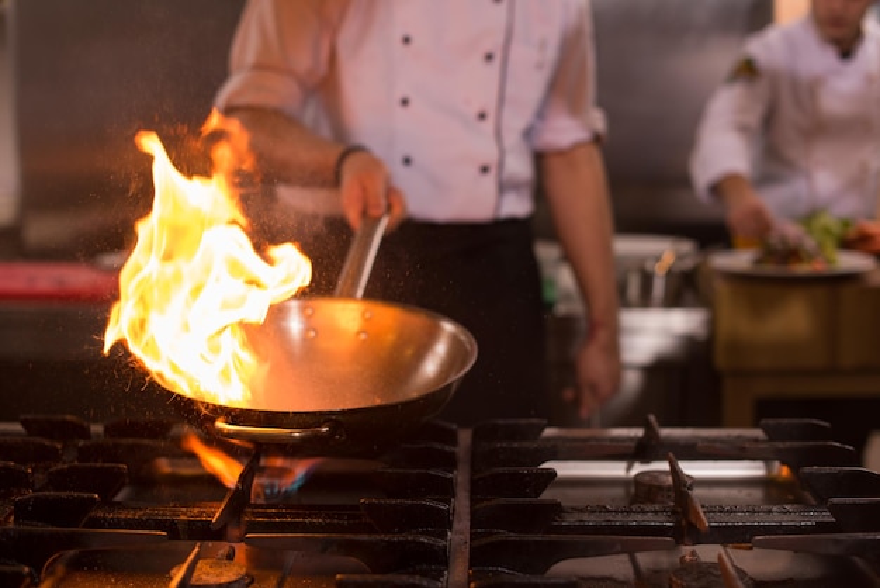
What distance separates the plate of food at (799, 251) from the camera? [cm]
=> 254.8 cm
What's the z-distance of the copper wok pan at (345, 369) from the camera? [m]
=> 1.672 m
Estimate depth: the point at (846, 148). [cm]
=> 298.0 cm
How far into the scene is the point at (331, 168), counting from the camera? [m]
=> 1.825 m
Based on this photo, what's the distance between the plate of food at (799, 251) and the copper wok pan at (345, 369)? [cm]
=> 112.7 cm
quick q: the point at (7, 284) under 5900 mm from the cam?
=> yes
